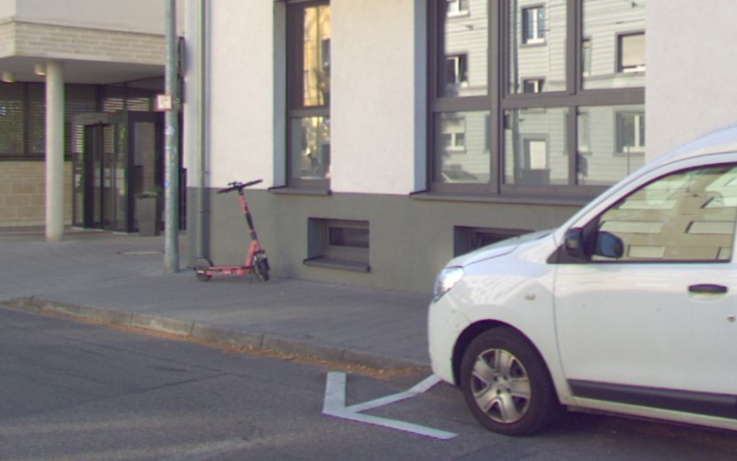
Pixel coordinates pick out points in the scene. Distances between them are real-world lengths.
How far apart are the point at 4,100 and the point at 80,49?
221 inches

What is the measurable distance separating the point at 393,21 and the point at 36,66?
13.3 m

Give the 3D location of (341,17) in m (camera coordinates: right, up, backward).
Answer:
(-0.31, 2.44, -10.73)

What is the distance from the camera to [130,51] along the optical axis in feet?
59.1

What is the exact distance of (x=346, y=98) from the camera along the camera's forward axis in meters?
10.8

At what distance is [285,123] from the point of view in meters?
11.9

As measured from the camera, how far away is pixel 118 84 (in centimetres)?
2375

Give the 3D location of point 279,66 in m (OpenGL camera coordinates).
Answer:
(-1.12, 2.03, -11.77)

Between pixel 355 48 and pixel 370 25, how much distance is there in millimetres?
332

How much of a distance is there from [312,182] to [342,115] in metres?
0.95

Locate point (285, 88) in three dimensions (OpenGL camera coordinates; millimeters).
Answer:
(-1044, 1774, -11847)

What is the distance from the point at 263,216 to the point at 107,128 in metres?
9.98

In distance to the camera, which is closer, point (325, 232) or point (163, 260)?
point (325, 232)

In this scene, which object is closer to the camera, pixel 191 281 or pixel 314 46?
pixel 191 281

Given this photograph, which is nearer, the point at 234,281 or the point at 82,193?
the point at 234,281

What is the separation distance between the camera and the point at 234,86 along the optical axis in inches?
482

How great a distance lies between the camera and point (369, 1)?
10.4 metres

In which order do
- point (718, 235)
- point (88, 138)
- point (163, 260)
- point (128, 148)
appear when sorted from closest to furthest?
point (718, 235), point (163, 260), point (128, 148), point (88, 138)

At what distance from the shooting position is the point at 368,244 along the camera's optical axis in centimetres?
1099

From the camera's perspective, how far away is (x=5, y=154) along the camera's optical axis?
22.6 meters

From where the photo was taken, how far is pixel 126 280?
35.1 ft

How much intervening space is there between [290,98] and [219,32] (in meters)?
1.52

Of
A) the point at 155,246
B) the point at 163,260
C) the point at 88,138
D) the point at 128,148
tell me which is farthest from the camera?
the point at 88,138
